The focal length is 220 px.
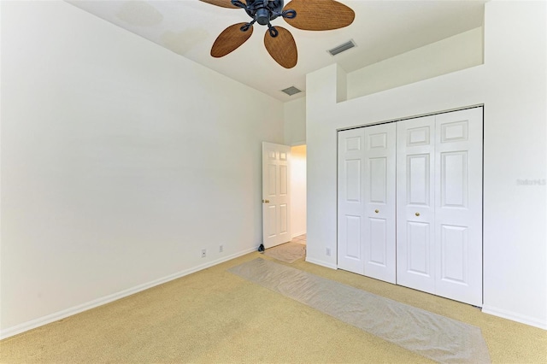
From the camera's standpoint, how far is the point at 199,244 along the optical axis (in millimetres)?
3271

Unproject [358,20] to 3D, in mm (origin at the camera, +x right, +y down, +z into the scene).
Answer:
(926, -1763, 2406)

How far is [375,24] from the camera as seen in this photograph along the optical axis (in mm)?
2469

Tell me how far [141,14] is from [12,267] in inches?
106

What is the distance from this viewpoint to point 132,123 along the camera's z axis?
2.62m

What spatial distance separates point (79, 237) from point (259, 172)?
2706 millimetres

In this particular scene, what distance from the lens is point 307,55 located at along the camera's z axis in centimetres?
307

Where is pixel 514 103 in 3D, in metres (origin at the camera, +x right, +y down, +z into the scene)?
(2.23, -0.72, 2.04)

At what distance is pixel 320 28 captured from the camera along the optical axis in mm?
1637

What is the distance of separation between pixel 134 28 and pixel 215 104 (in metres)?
1.30

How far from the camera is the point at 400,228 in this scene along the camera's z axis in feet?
9.05

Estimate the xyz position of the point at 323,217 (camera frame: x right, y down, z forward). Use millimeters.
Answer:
(774, 549, 3422)

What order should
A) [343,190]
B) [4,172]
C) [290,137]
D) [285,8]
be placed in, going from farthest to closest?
[290,137]
[343,190]
[4,172]
[285,8]

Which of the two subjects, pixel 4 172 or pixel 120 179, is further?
pixel 120 179

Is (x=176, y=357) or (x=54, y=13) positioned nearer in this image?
(x=176, y=357)

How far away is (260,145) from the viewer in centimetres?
424

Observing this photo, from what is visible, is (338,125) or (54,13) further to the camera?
(338,125)

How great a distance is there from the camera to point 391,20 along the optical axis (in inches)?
95.3

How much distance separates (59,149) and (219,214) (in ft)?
6.63

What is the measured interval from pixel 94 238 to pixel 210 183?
60.4 inches

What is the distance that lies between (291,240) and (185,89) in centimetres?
349

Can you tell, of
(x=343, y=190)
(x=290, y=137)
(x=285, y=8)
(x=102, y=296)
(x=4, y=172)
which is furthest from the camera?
(x=290, y=137)

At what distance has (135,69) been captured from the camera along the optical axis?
2654 millimetres
